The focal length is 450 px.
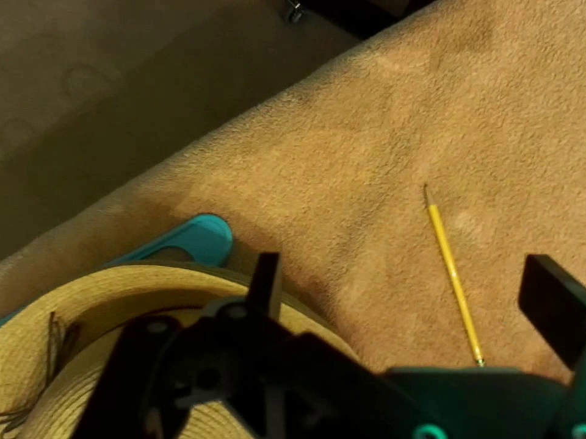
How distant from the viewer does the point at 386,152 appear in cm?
36.8

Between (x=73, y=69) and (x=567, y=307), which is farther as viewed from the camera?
(x=73, y=69)

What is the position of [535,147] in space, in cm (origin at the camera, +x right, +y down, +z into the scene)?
(19.9, -5.9, 35.9)

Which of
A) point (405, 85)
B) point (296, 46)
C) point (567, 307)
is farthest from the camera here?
point (296, 46)

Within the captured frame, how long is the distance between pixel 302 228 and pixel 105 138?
0.873 m

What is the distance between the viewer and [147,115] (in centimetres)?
108.6

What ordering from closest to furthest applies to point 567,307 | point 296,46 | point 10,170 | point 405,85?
1. point 567,307
2. point 405,85
3. point 296,46
4. point 10,170

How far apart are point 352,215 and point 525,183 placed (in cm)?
14.5

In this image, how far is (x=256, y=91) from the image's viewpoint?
3.486 feet

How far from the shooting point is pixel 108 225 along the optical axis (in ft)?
1.271

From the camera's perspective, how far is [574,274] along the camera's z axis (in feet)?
1.213

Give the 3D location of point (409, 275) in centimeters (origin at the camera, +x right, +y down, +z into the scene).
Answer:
(10.0, 4.9, 38.1)

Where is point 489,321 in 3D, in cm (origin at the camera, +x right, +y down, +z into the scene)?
(17.1, 8.8, 38.1)

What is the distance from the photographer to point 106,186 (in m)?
1.111

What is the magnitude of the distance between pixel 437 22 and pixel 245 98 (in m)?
0.758

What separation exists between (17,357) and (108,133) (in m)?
0.851

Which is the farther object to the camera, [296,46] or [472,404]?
[296,46]

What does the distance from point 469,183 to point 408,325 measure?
5.25 inches

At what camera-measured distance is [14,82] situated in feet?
3.597

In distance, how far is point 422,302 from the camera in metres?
0.383

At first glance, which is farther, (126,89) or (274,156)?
(126,89)

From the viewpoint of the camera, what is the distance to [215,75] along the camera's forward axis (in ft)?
3.493

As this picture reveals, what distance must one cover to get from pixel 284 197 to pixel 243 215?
0.038 meters
